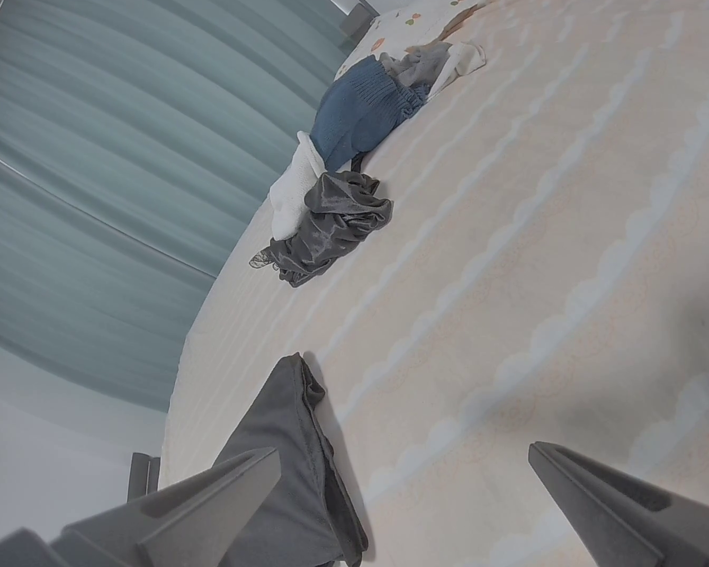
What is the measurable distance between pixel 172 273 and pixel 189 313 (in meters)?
0.32

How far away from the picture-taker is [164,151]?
1.31 m

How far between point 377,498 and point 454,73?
534mm

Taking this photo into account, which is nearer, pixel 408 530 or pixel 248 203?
pixel 408 530

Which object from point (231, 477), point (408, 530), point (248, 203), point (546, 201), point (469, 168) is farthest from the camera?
point (248, 203)

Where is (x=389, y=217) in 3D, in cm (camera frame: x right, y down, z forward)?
(3.9, -7.5, 31.0)

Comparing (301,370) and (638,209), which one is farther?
(301,370)

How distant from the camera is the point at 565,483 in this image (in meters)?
0.05

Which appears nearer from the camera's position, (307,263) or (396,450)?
(396,450)

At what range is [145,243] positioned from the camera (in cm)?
152.4

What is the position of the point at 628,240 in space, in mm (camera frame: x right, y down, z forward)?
(147, -28, 105)

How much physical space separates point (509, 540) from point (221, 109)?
1.78m

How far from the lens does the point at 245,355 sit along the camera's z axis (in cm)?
49.7

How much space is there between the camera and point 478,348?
0.15 meters

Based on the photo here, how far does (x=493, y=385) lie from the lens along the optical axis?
136mm

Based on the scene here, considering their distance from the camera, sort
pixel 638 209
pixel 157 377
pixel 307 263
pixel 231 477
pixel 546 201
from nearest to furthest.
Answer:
1. pixel 231 477
2. pixel 638 209
3. pixel 546 201
4. pixel 307 263
5. pixel 157 377

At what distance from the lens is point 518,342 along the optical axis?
5.38 inches

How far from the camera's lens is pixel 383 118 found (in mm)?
422

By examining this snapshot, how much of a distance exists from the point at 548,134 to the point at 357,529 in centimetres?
33.9

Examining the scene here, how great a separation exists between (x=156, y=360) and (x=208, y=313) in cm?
136.1

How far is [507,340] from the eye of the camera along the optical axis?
0.466 ft

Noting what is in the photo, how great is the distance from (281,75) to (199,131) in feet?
1.70

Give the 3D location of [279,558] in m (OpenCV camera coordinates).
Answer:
(-0.080, 0.245, 0.177)
